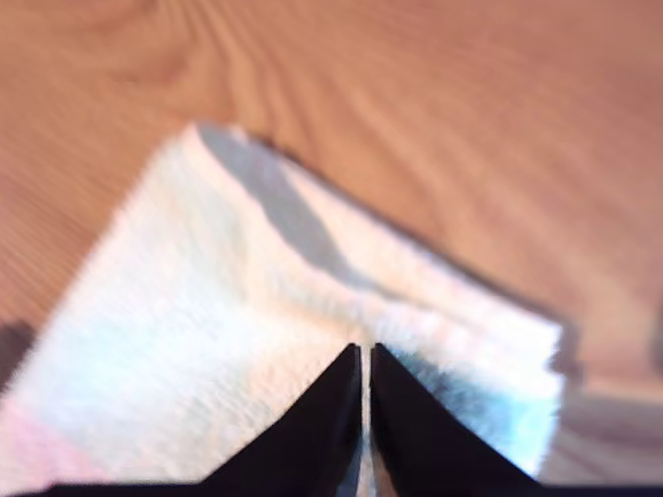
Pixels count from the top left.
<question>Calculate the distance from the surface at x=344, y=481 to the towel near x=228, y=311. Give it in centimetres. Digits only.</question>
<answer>7.5</answer>
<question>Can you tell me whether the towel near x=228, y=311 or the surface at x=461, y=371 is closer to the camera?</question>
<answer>surface at x=461, y=371</answer>
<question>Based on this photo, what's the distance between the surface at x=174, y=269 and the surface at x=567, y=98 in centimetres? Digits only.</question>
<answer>11.4</answer>
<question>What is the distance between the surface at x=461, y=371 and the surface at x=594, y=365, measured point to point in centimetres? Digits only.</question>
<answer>2.8</answer>
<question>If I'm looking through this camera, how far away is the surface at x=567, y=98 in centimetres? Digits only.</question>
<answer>14.5</answer>
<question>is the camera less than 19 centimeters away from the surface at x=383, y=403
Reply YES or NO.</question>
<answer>YES</answer>
